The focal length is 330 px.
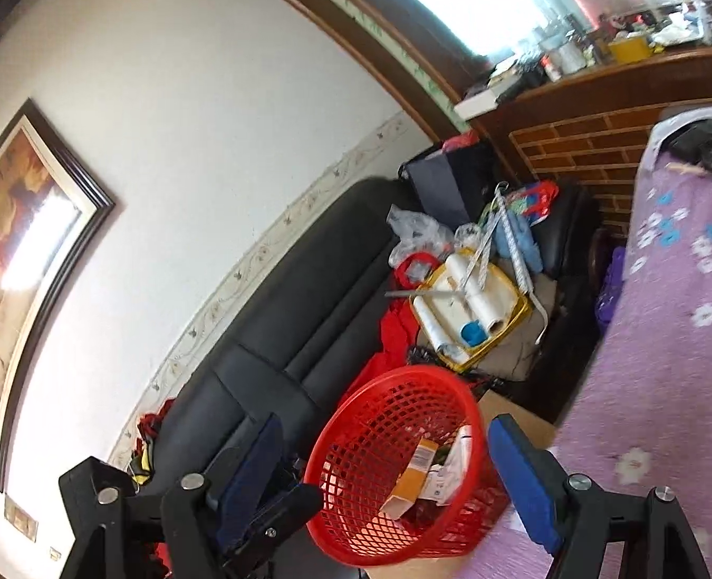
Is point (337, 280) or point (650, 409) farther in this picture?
point (337, 280)

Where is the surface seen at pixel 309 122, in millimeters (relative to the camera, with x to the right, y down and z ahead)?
(-212, -741, 1289)

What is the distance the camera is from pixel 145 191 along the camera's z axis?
3.552 feet

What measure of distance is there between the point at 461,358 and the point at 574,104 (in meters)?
0.737

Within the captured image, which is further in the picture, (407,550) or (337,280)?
(337,280)

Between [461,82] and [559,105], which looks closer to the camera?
[559,105]

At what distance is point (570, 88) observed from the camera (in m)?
0.571

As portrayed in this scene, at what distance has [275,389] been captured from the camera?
1.012 meters

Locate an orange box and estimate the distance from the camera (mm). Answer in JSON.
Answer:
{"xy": [419, 475], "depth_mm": 306}

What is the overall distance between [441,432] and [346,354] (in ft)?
2.325

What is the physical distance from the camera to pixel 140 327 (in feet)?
3.674

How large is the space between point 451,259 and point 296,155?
2.686ft

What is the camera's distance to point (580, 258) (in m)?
0.748

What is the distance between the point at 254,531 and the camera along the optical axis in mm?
115

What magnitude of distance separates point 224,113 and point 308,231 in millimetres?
656

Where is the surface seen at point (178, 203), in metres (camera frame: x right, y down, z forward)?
(-0.715, -0.361, 1.141)

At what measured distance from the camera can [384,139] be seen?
1413 mm

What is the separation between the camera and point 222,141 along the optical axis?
117.2 cm
